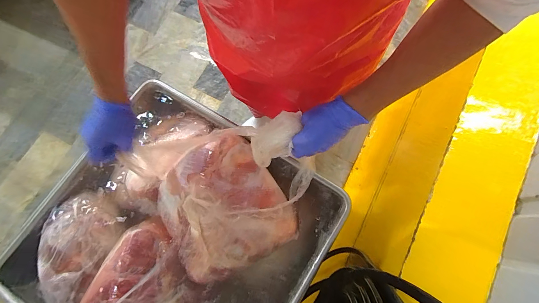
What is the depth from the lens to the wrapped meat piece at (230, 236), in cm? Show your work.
Edges: (191, 149), (252, 262)
True size parallel to the image plane ≈ 30.2 cm
Size in the image = √((252 − 191)² + (262 − 149)²) = 128 px
Focal length ≈ 260 px
Depth = focal length × true size / size in the image = 260 × 30.2 / 128 = 61.3 cm
